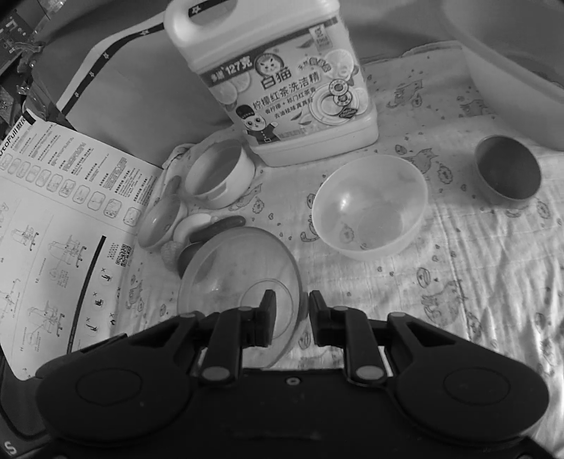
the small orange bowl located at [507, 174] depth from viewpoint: 167 millimeters
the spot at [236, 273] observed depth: 174 millimeters
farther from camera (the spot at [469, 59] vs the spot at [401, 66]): The spot at [401, 66]
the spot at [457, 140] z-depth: 210 millimeters
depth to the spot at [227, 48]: 173 millimeters
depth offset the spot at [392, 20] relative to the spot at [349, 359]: 179 millimeters
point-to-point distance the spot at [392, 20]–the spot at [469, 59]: 128 millimeters
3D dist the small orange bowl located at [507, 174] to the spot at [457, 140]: 64 millimeters
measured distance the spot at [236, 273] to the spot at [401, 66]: 306 millimeters
